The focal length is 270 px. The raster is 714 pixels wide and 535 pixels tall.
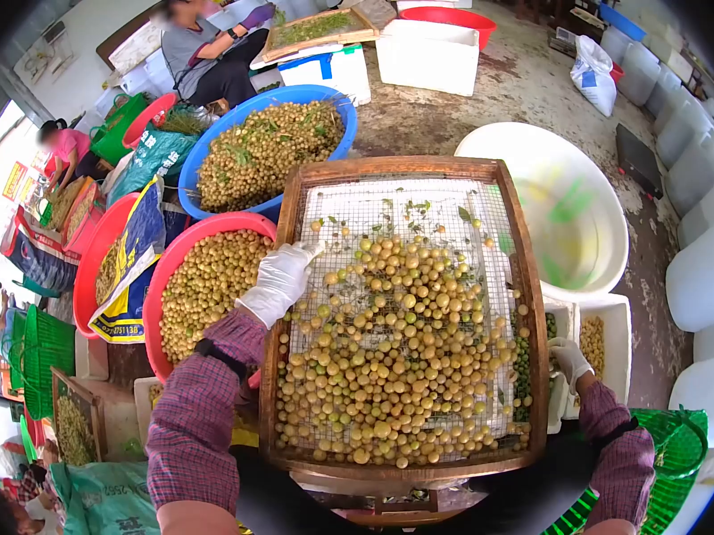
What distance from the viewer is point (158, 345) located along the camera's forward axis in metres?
0.542

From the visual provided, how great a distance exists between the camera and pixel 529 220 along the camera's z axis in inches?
26.84

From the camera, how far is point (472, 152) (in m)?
0.648

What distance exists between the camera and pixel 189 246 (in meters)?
0.626

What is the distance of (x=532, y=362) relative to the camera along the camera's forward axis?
337 mm

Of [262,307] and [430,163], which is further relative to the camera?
[430,163]

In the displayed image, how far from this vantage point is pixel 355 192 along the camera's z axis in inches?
20.04

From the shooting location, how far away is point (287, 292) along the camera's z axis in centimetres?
35.2

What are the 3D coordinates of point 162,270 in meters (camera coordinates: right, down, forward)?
(-0.513, -0.001, 0.590)

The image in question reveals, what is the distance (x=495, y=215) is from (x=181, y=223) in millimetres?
962

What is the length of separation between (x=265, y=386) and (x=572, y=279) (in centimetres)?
79.1

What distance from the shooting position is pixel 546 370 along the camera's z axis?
12.28 inches

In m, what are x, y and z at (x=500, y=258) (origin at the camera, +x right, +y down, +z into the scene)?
(0.244, -0.019, 0.421)

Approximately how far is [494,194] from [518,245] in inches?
4.63

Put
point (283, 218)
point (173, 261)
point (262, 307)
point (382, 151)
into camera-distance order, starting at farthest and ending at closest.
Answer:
point (382, 151)
point (173, 261)
point (283, 218)
point (262, 307)

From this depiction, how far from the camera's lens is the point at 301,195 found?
519 millimetres

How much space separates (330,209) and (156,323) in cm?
53.4

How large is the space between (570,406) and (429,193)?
0.543 metres

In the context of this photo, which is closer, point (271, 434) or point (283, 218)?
point (271, 434)

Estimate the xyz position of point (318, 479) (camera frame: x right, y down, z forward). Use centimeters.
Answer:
(-8.4, 46.1, 46.0)

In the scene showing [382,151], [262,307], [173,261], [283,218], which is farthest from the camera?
[382,151]

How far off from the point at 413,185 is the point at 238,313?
380 millimetres
